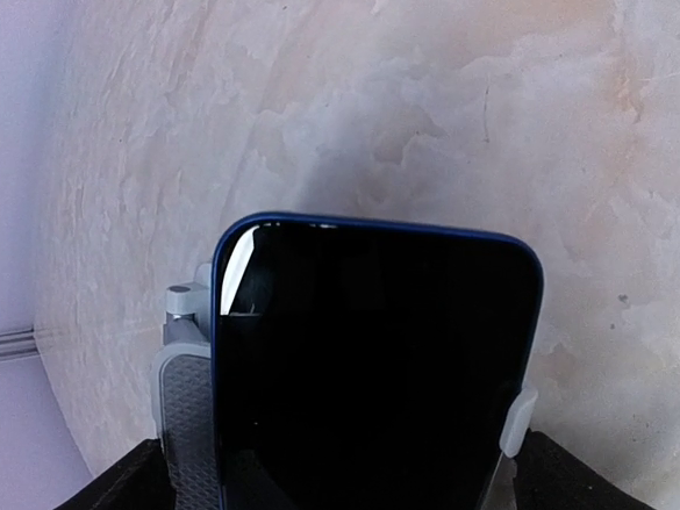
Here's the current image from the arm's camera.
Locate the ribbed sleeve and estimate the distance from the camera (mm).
I don't see a ribbed sleeve.
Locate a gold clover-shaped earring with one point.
I'd need a view that shows the gold clover-shaped earring, and this one doesn't.
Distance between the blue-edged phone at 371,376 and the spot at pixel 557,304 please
Roughly 53 mm.
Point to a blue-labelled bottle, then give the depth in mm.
This image doesn't seem to have a blue-labelled bottle in it.
